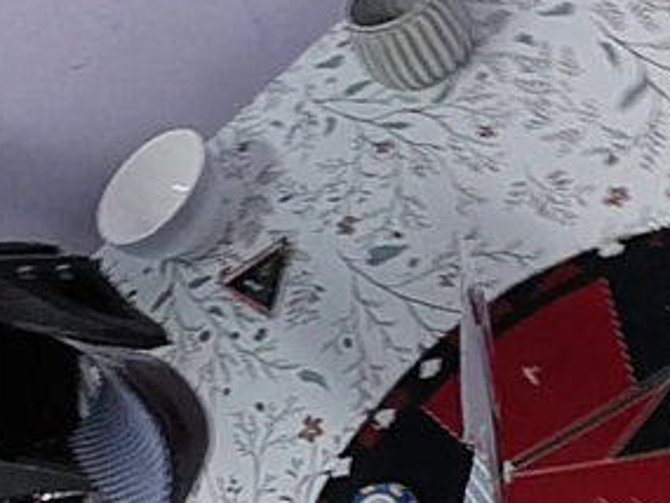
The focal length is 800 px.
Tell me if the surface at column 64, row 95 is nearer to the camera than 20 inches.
no
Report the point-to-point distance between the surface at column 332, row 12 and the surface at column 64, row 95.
Close to 12 inches.
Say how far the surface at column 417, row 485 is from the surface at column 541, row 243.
Straight line: 7 inches.
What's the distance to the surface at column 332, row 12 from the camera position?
Approximately 33 inches.
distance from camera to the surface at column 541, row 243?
Estimated at 20 inches.
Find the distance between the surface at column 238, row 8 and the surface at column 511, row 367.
My estimate is 20 inches.
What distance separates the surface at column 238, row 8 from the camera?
The surface at column 238, row 8 sits about 31 inches away.
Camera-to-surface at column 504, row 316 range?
I'd say 19 inches.
